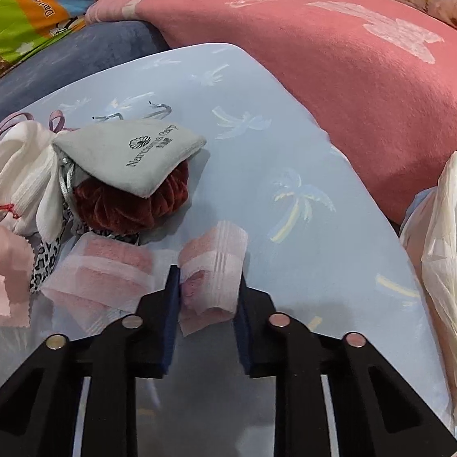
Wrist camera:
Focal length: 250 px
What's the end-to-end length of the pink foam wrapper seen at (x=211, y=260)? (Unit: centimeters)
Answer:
5 cm
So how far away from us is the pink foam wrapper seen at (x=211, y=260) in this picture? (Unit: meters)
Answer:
0.10 m
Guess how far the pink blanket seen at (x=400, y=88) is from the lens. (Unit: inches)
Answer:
7 in
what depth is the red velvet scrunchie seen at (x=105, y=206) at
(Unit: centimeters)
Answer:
12 cm
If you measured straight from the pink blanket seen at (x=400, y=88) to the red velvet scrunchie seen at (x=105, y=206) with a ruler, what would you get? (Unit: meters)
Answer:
0.30 m
